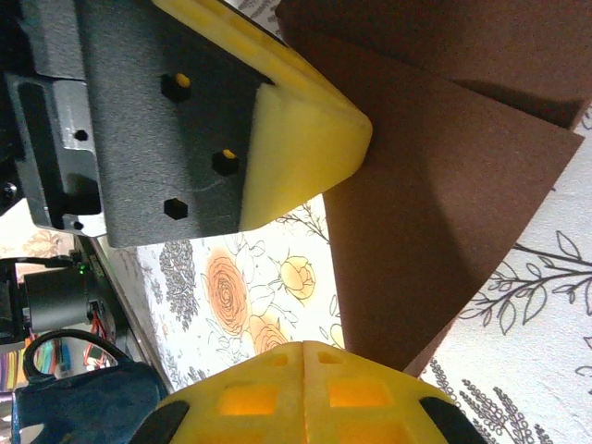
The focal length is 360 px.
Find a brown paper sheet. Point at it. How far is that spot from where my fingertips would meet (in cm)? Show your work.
Where the fingertips would meet: pixel (303, 359), depth ≈ 9.3 cm
Brown paper sheet: pixel (461, 166), depth ≈ 8.0 cm
Ahead = object depth - fingertip depth = 8.0 - 9.3 = -1.3 cm
Right of the fingertips ≈ 3.5 cm
Down from the fingertips ≈ -4.8 cm
Total distance = sqrt(ahead^2 + right^2 + down^2) = sqrt((-1.3)^2 + 3.5^2 + (-4.8)^2) = 6.1 cm
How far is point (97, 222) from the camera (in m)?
0.09
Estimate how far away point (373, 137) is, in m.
0.10
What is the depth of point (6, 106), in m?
0.07
